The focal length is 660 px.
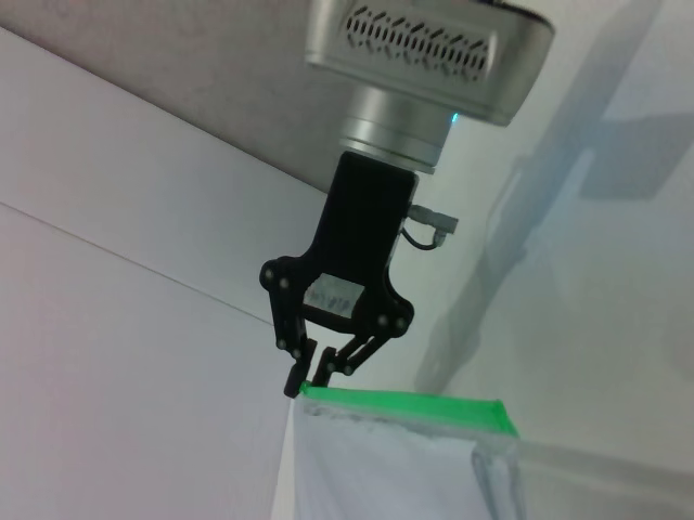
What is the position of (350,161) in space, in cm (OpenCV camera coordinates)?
(0.6, -5.2, 33.7)

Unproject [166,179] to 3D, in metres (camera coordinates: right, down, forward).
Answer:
(-0.252, -0.122, 0.966)

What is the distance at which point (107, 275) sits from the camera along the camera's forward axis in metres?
0.80

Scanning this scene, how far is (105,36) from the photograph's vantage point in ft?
3.33

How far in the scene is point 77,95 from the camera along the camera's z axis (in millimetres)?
992

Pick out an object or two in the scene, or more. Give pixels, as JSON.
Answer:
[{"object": "zipper", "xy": [407, 410]}]

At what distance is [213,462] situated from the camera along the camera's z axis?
0.71m

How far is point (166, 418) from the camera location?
719 mm

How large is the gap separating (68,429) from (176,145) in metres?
0.51

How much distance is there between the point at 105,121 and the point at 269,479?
1.906ft

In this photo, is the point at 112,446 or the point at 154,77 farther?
the point at 154,77

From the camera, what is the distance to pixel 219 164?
3.465 feet

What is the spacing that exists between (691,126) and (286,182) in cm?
85.4

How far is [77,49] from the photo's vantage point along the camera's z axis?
3.407ft

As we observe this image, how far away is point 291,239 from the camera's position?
3.335ft

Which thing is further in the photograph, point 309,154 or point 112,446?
point 309,154

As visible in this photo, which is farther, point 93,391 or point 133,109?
point 133,109

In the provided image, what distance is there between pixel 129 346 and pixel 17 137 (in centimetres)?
34.3
